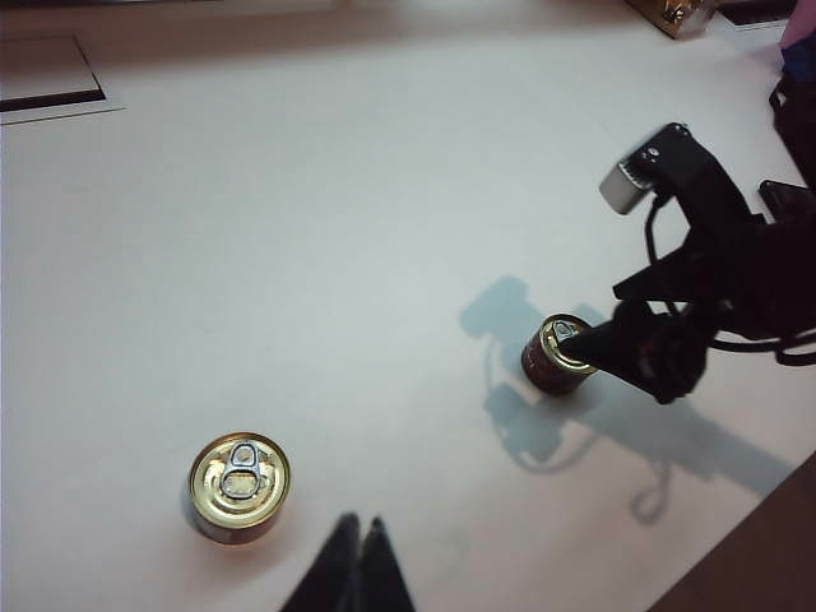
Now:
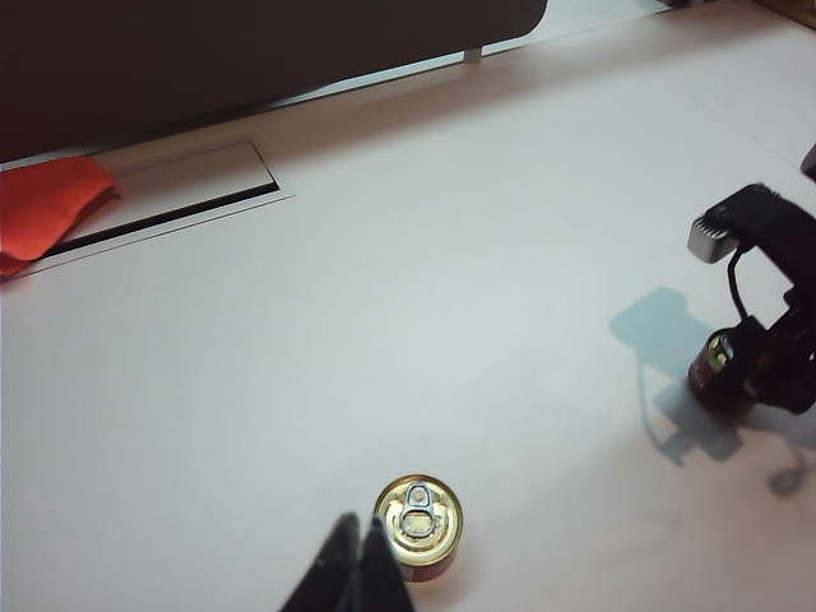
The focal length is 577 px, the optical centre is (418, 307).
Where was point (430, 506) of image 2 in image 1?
[256, 466]
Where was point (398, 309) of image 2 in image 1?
[239, 253]
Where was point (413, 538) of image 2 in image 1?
[233, 500]
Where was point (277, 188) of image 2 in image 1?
[103, 97]
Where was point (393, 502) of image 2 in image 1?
[214, 462]
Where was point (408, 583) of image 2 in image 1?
[226, 545]
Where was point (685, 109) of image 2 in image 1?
[544, 87]
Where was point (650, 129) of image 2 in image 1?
[512, 101]
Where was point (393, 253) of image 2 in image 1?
[238, 191]
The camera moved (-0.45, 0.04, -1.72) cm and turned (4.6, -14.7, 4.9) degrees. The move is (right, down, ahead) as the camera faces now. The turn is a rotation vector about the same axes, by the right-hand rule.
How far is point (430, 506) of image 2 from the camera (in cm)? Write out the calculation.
In image 1: (256, 466)
Lens distortion: small
Without the rotation = (256, 466) rotated by (-4.6, 14.7, -4.9) degrees = (422, 518)
Disparity in y = 518 − 506 = 12 px
Pixels from centre = 518 − 307 = 211 px
Depth = (focal length × move down − pixels from centre × move ahead) ÷ disparity = (577 × 0.04 − 211 × (-1.72)) ÷ 12 = (23.08 − (-362.92)) ÷ 12 = 386 ÷ 12 = 32.2 cm
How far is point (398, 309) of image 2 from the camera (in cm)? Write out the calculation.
In image 1: (239, 253)
Lens distortion: small
Without the rotation = (239, 253) rotated by (-4.6, 14.7, -4.9) degrees = (391, 310)
Disparity in x = 391 − 398 = -7 px, too small to triangulate
Depth by eye ≈ 49.8 cm
